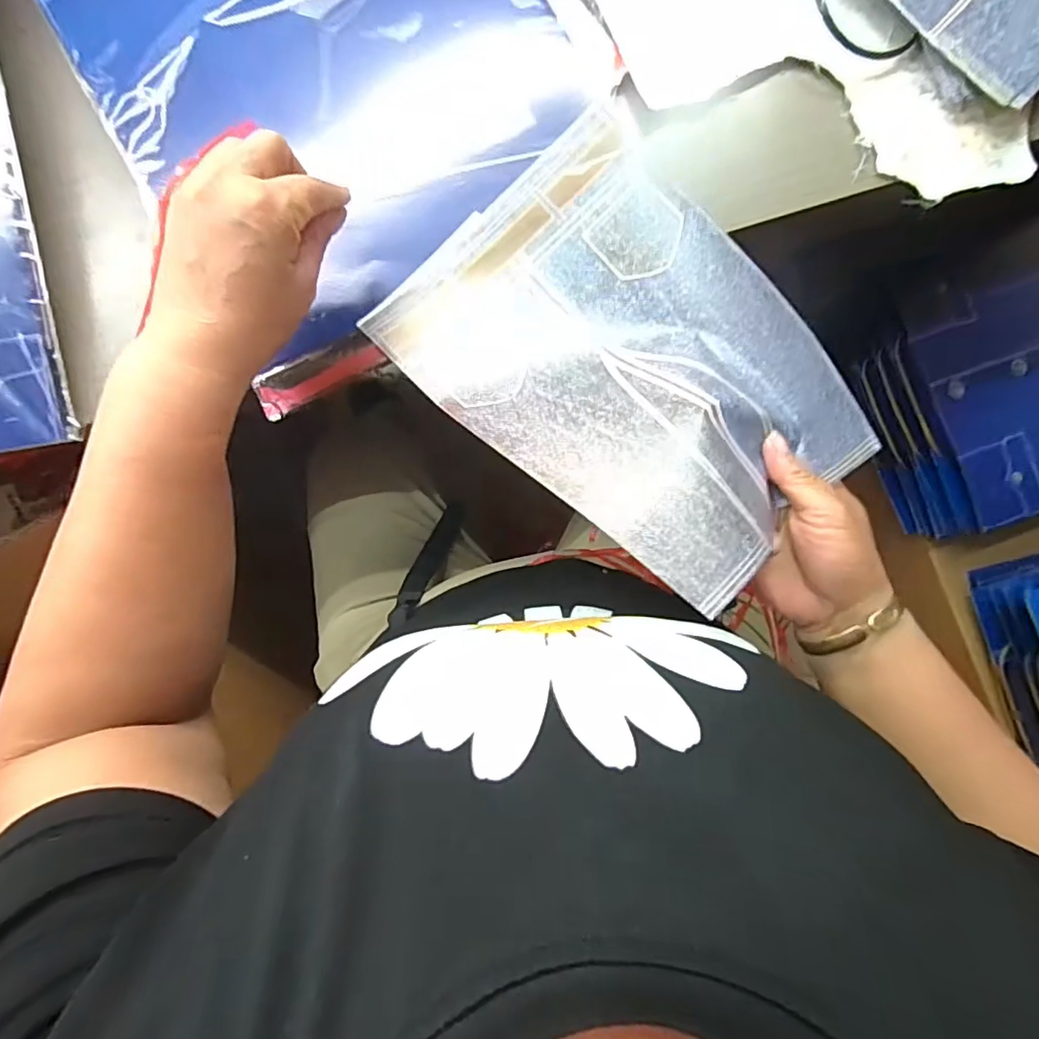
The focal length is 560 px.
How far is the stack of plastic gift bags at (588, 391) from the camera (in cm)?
33.5
